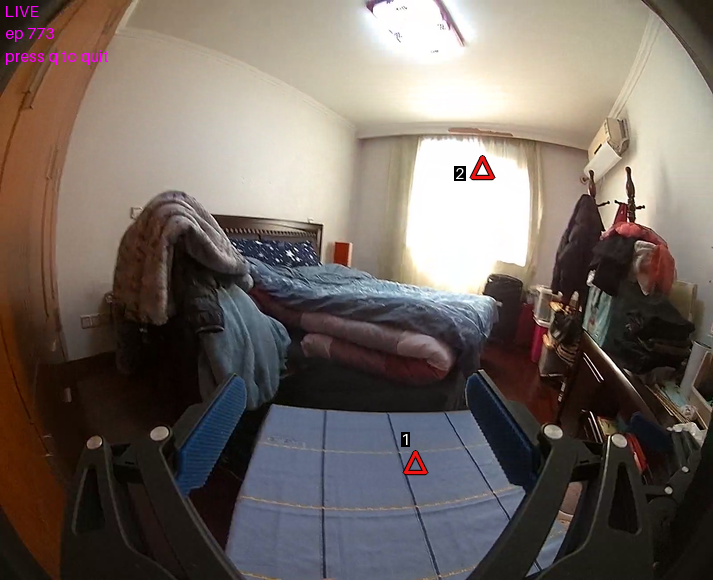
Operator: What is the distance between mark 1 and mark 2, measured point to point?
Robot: I'd say 3.38 m.
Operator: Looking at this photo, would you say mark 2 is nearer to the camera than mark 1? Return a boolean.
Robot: false
